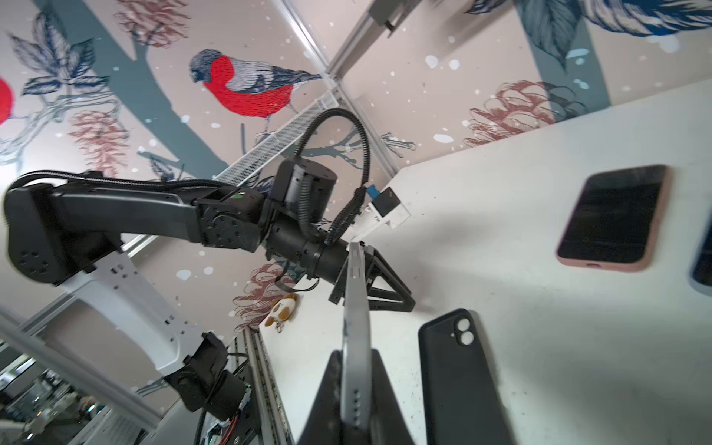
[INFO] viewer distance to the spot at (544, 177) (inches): 16.3
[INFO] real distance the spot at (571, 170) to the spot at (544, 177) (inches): 1.4
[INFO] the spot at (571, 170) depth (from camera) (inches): 15.3
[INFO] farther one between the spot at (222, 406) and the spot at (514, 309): spot at (222, 406)
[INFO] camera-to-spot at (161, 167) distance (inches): 27.0
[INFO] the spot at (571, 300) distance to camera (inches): 10.0
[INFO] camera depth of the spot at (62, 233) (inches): 12.0
